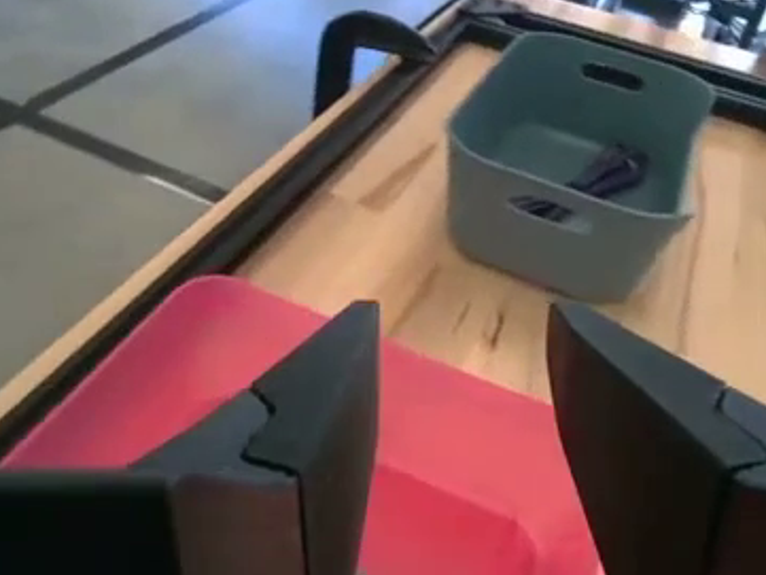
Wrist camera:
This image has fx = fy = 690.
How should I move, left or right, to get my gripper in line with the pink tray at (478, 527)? right
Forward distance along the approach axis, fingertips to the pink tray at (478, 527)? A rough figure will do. about 13cm
